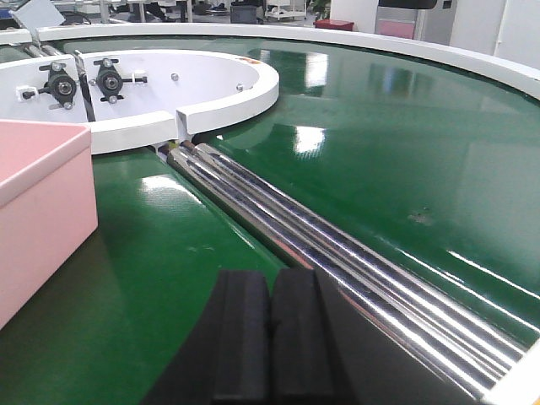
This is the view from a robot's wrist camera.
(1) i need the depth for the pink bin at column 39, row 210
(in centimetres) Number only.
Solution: 31.3
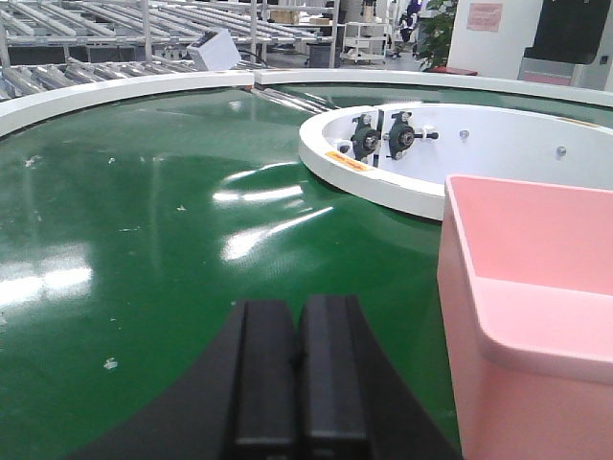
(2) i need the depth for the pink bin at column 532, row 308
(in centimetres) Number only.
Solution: 41.6
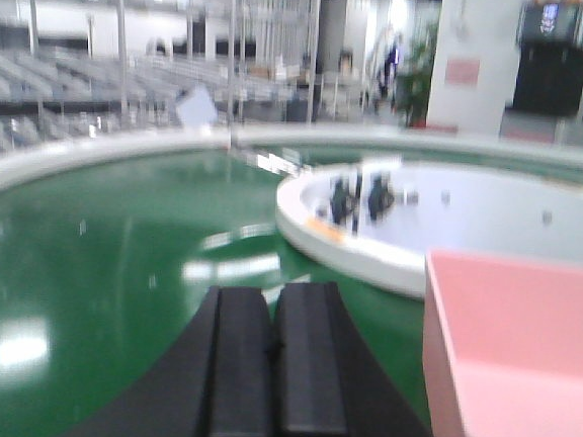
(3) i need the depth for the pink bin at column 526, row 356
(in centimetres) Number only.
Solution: 45.9
